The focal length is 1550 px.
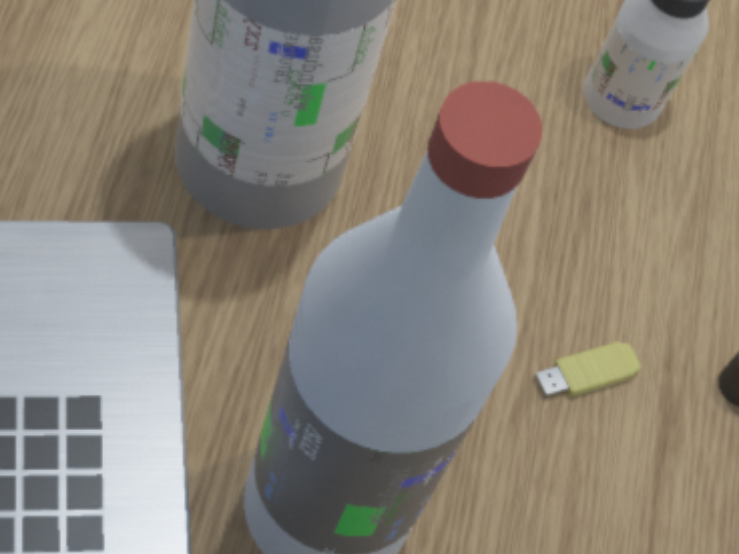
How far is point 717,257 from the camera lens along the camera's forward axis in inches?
31.97

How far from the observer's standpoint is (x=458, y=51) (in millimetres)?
850

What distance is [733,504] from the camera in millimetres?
744

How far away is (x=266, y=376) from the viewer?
2.402 ft

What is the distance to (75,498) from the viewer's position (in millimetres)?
672

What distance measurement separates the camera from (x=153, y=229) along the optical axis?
2.449 feet

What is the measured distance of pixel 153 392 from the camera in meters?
0.704

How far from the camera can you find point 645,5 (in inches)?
30.75
